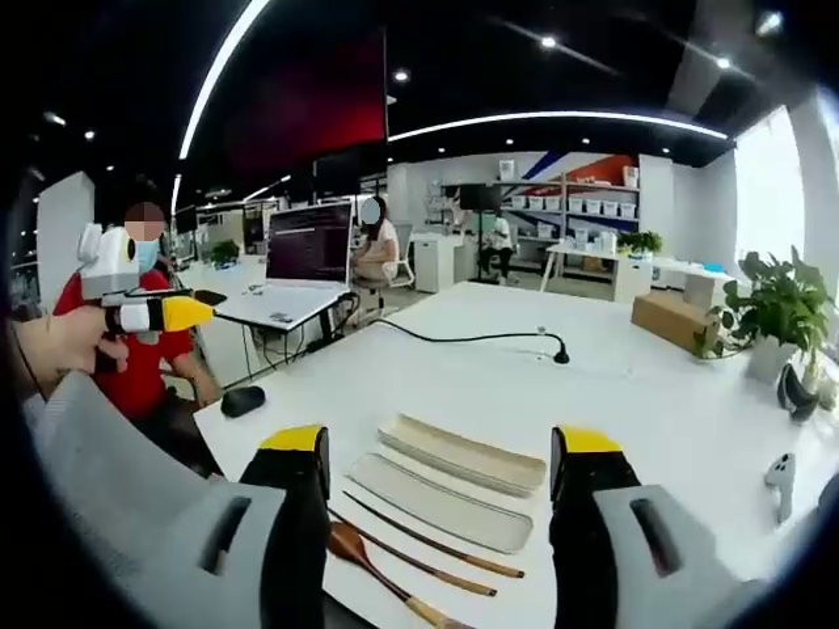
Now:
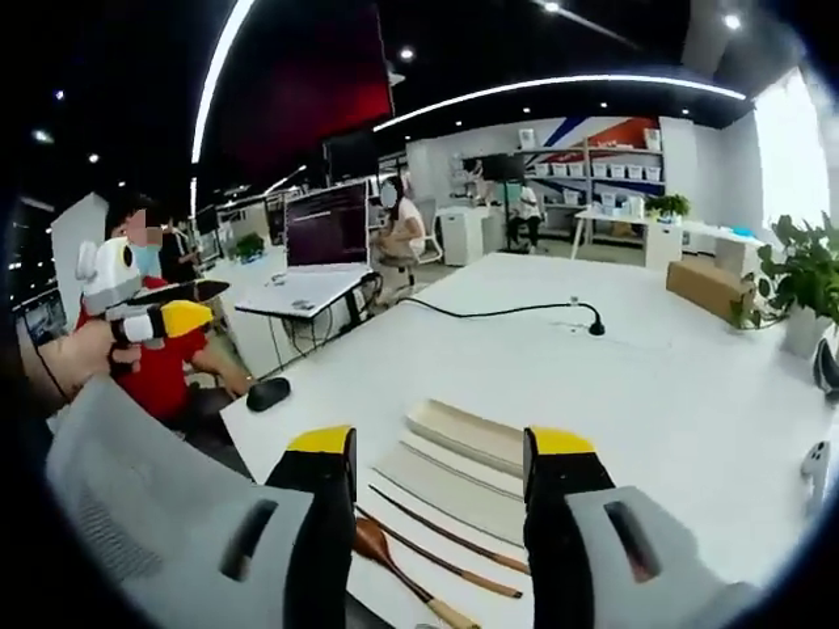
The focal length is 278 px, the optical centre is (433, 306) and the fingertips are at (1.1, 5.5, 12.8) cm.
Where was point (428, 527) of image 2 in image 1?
[401, 531]
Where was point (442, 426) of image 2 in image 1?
[415, 440]
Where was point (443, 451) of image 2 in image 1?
[416, 463]
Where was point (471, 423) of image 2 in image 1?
[443, 439]
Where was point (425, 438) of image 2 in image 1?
[398, 450]
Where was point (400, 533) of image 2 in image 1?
[375, 536]
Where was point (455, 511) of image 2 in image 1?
[427, 517]
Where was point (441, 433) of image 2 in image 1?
[414, 446]
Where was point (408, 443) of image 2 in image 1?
[381, 455]
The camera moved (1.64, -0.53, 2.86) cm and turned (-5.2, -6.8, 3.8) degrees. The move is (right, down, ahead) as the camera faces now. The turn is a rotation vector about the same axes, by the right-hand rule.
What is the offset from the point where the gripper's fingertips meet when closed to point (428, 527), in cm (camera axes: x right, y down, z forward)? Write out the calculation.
Same point in image 1: (401, 531)
Lens distortion: too large to triangulate
Estimated depth ≈ 22.4 cm
Right of the camera ≈ -0.6 cm
Down from the camera ≈ 23.2 cm
From the fingertips = (right, down, depth) − fingertips = (-0.6, 23.2, 22.4) − (1.1, 5.5, 12.8) = (-1.7, 17.7, 9.6) cm
If I closed now, would that point be between the fingertips? no
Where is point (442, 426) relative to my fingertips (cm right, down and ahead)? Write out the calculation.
Same point in image 1: (415, 440)
Lens distortion: too large to triangulate
Estimated depth ≈ 35.2 cm
Right of the camera ≈ 1.2 cm
Down from the camera ≈ 16.2 cm
From the fingertips = (right, down, depth) − fingertips = (1.2, 16.2, 35.2) − (1.1, 5.5, 12.8) = (0.1, 10.7, 22.4) cm
If I closed now, would that point be between the fingertips? no
